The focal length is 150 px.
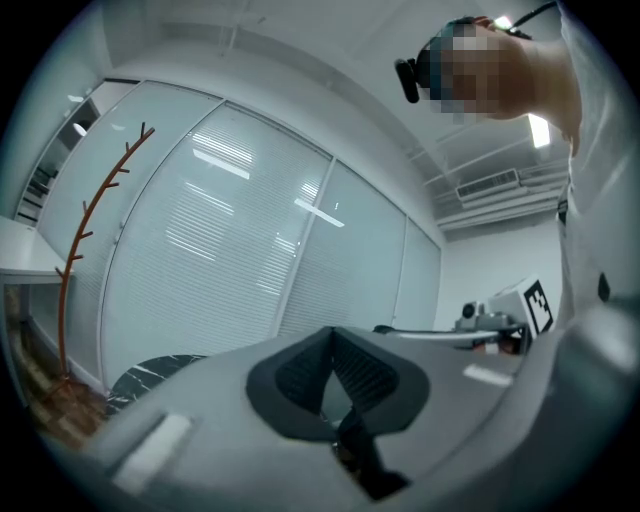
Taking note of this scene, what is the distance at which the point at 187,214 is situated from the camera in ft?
2.581

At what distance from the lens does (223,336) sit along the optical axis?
813mm

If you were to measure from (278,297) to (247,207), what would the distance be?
68.9cm

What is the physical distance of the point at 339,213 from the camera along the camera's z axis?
4.487ft

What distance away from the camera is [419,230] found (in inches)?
80.47

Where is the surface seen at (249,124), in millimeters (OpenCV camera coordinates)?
(-665, -1183, 1035)

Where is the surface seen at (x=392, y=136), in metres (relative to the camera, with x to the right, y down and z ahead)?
(1.135, -1.930, 1.959)

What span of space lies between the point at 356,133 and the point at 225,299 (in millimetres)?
2322

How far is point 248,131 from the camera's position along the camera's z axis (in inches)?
40.48

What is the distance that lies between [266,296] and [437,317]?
8.848 ft

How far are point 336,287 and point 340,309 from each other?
0.200 m

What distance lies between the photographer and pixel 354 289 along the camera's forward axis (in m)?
1.354

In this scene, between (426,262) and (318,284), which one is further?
(426,262)

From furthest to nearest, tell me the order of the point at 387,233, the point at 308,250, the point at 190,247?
the point at 387,233 → the point at 308,250 → the point at 190,247

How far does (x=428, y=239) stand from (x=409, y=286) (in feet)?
3.191

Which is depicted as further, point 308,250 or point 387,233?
point 387,233

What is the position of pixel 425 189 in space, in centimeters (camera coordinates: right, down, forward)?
(190.8, -121.3, 236.3)

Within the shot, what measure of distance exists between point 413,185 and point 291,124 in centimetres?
203.2

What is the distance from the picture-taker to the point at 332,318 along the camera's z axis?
1.218m

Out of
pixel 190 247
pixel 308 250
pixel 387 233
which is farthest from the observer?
pixel 387 233

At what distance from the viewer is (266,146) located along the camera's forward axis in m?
1.102

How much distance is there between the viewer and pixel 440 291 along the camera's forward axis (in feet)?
7.340

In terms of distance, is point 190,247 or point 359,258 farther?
point 359,258
